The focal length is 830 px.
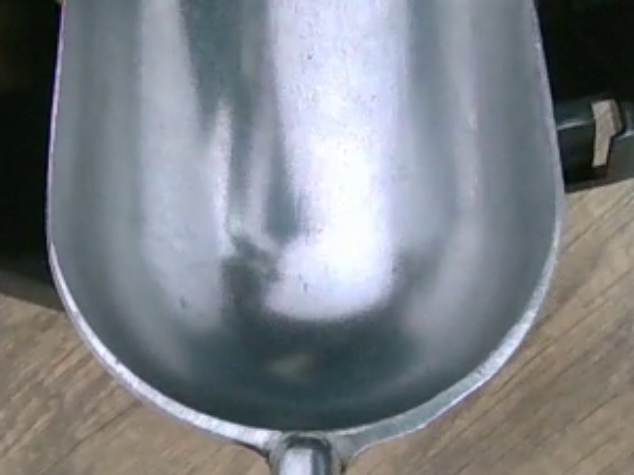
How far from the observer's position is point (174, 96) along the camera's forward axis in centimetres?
11.1

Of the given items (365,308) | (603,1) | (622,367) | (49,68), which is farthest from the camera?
(622,367)

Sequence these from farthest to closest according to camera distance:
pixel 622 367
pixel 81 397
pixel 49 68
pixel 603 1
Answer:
pixel 81 397
pixel 622 367
pixel 49 68
pixel 603 1

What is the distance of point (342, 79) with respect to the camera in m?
0.11

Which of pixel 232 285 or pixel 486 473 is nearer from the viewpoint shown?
pixel 232 285

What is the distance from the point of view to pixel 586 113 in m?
0.13

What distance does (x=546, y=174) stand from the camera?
100 mm

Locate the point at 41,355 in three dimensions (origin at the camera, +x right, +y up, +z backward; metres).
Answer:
(-0.072, -0.031, -0.215)

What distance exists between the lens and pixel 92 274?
10.5 cm

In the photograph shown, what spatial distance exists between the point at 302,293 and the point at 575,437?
130 mm

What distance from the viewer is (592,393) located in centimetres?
20.2

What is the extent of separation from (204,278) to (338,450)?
0.101ft

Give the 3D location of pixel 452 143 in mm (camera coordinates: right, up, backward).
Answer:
(17, 12, -106)

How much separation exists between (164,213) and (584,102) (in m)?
0.07

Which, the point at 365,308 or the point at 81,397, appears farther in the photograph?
the point at 81,397

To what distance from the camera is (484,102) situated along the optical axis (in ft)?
0.35

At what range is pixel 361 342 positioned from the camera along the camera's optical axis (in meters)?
0.10

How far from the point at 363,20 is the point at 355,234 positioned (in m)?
0.03

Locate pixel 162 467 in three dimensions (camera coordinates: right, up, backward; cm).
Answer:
(-4.2, -6.2, -22.5)

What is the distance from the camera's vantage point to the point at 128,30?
0.11m

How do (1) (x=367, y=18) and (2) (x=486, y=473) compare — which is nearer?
(1) (x=367, y=18)

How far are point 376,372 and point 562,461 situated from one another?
131 mm

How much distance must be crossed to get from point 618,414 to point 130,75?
0.491ft
